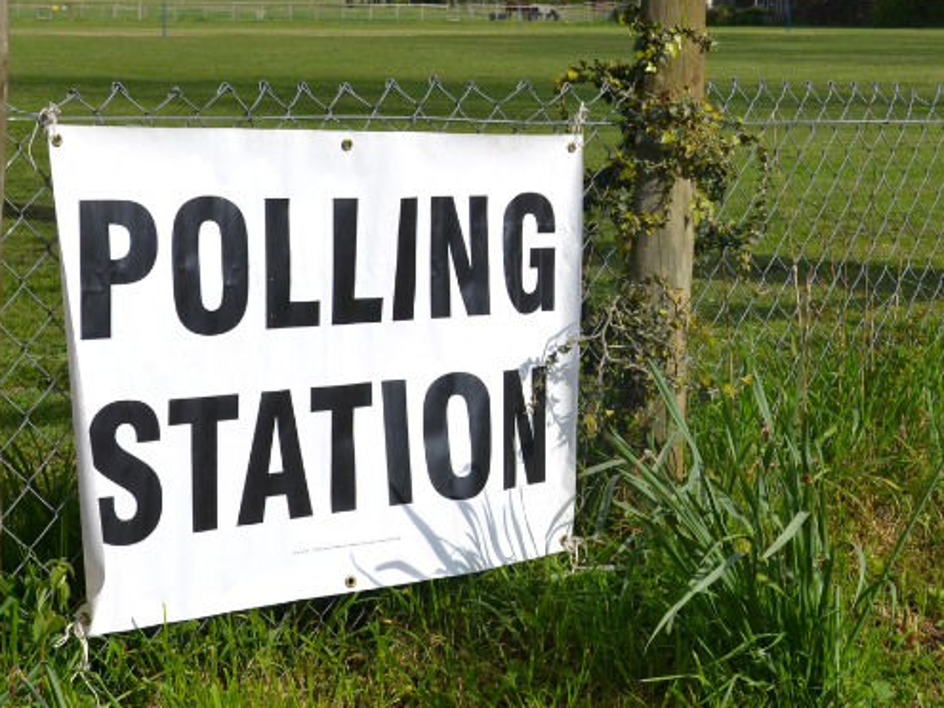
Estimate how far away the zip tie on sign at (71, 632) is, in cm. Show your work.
Endpoints: (83, 604), (80, 672)
Physical size ≈ 12.3 cm
Apparent size = √((83 − 80)² + (672 − 604)²) = 68 px
Focal length ≈ 1300 px
Depth = focal length × physical size ÷ apparent size = 1300 × 12.3 ÷ 68 = 235.1 cm
